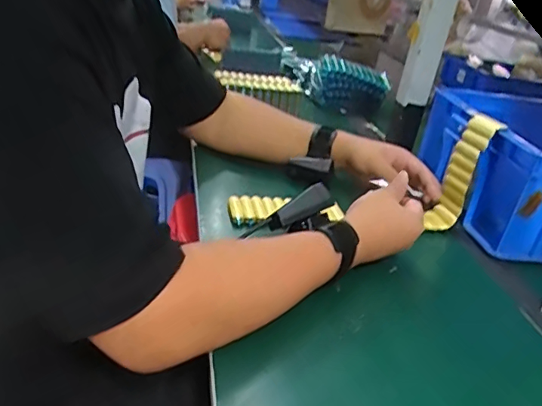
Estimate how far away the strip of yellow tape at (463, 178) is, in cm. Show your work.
Edges: (490, 117), (430, 231)
Actual span ≈ 17.7 cm
Span in the image = √((490 - 430)² + (231 - 117)²) = 129 px
Focal length ≈ 510 px
Depth = focal length × actual span / span in the image = 510 × 17.7 / 129 = 70.0 cm
